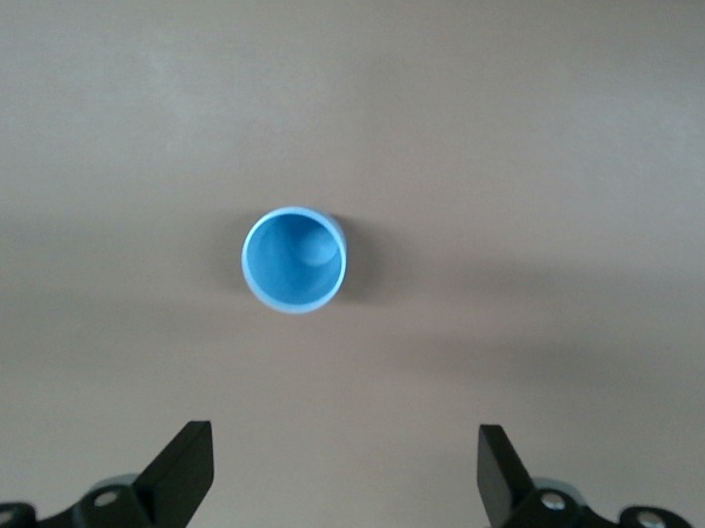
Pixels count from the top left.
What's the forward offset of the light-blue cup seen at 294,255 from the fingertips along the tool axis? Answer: 0.287 m
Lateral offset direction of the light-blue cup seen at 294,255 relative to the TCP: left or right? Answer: left
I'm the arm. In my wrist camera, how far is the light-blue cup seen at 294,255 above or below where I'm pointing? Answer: up by 0.040 m
